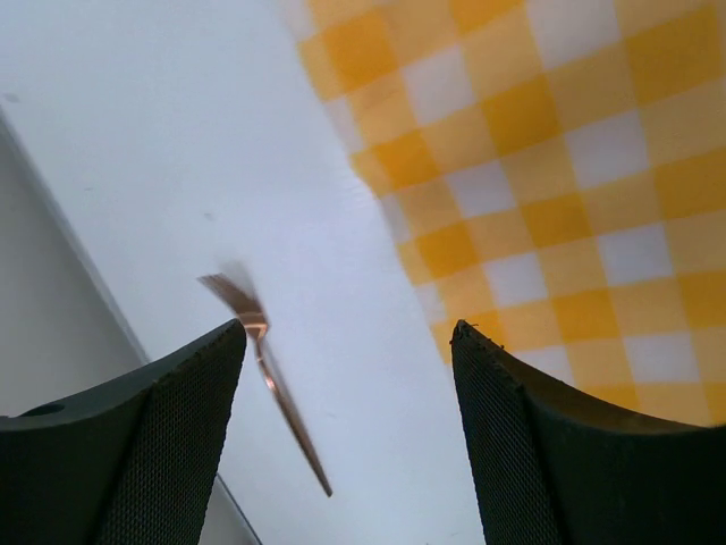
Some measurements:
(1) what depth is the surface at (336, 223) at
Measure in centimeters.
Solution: 25.7
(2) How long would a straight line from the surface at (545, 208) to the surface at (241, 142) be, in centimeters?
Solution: 17.1
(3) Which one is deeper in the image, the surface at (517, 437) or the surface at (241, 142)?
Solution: surface at (241, 142)
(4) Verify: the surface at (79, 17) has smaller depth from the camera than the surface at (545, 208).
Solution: No
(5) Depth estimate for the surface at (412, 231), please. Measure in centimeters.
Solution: 23.7
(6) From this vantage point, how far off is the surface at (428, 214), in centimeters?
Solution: 22.8
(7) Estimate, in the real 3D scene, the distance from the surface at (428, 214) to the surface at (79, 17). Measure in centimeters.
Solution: 24.5
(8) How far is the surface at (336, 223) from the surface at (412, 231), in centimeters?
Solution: 4.6
